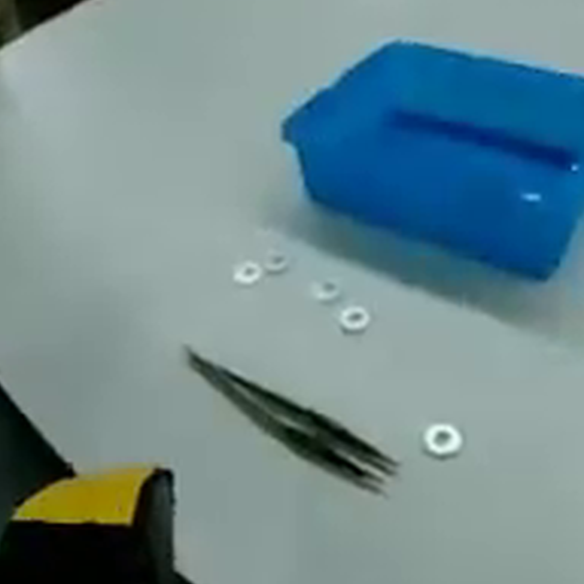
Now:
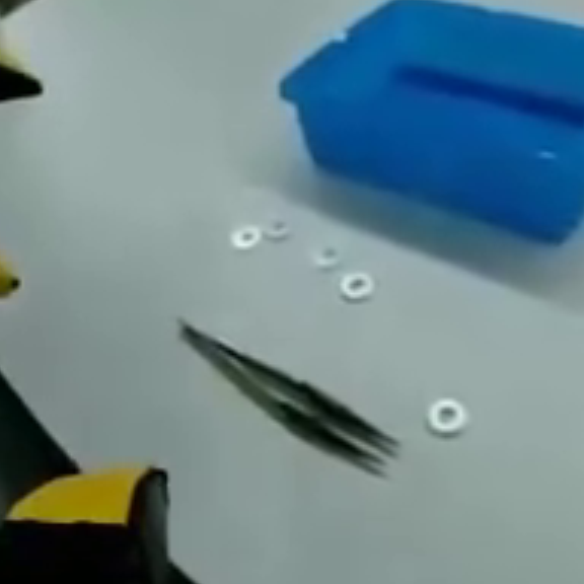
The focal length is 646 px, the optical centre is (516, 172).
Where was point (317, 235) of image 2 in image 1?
[316, 270]
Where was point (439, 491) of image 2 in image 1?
[435, 508]
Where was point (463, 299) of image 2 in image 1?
[455, 330]
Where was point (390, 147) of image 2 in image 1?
[385, 187]
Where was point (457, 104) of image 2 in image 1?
[447, 146]
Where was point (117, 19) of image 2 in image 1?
[113, 55]
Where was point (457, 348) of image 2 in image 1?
[450, 376]
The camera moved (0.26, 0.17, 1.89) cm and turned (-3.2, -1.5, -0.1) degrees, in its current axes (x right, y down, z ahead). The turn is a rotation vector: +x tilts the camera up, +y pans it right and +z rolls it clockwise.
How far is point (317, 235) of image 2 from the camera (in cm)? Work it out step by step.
Match in image 1: (316, 270)
Lens distortion: too large to triangulate
Depth ≈ 30.6 cm
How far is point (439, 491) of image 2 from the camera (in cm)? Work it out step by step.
Match in image 1: (435, 508)
Lens distortion: too large to triangulate
Depth ≈ 20.8 cm
